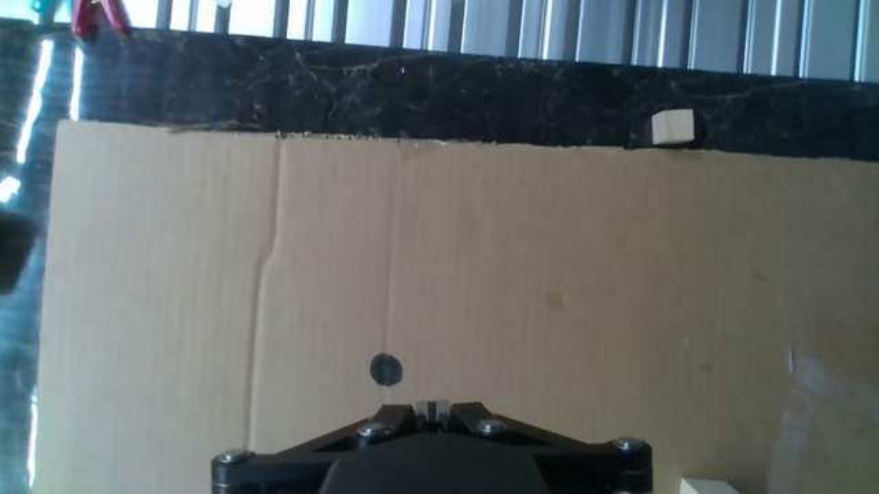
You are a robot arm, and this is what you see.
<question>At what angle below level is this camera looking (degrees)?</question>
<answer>89 degrees</answer>
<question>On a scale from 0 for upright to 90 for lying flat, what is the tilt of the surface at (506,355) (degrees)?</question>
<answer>90 degrees</answer>
